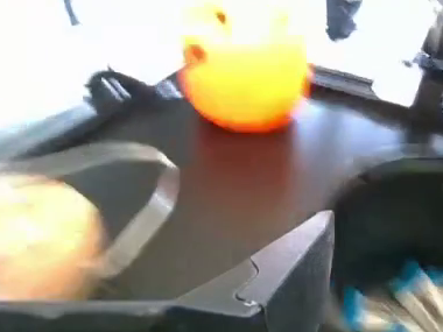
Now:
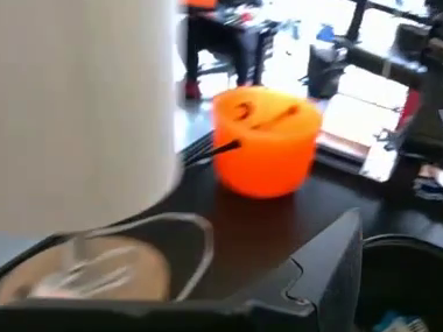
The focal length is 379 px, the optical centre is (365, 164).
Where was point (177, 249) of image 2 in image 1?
[126, 193]
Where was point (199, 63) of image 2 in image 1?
hidden
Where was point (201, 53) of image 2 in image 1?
hidden
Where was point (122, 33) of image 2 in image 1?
out of view
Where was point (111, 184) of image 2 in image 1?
out of view
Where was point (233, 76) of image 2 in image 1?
hidden
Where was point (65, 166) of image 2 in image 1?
out of view
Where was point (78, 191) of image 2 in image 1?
out of view
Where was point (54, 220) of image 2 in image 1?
out of view
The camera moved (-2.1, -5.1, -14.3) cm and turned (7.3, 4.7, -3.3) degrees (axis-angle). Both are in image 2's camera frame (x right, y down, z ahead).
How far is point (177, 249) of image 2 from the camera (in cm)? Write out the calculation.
Match in image 1: (126, 193)
Lens distortion: small
Corrected for the turn = (126, 193) rotated by (-7.3, -4.7, 3.3) degrees = (73, 230)
Disparity in x = 73 - 177 = -104 px
Pixels from centre = 73 - 365 = -292 px
Depth = (focal length * move right - pixels from centre * move ahead) / disparity = (379 * (-2.1) - (-292) * (-14.3)) / (-104) = (-795.9 - 4175.6) / (-104) = -4971.5 / (-104) = 47.8 cm
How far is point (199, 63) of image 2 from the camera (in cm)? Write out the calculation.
Match in image 1: hidden, so can't triangulate
Depth ~ 263.1 cm
